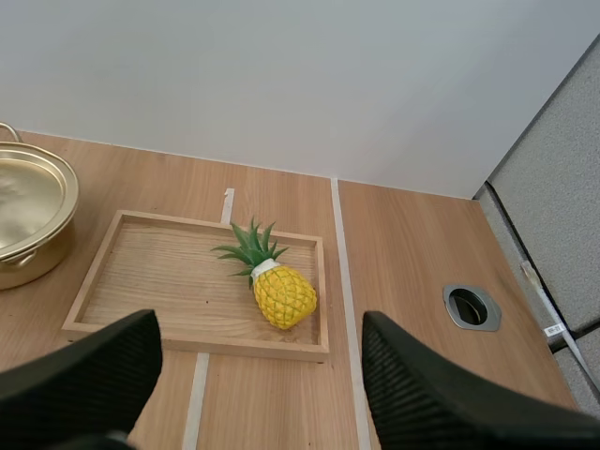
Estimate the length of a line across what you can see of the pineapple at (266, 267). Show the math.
Real size: about 13.0 cm
Edges: (233, 223), (304, 316)
Size in pixels = sqrt((304 - 233)^2 + (316 - 223)^2) = 117 px
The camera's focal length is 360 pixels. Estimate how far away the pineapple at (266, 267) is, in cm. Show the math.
Distance = focal length * real size / size in pixels = 360 * 13.0 / 117 = 40.0 cm
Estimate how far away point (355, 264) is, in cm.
49.6
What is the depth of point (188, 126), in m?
0.527
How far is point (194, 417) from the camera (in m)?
0.334
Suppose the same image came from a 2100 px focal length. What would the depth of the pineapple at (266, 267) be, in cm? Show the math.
Distance = focal length * real size / size in pixels = 2100 * 13.0 / 117 = 233.3 cm
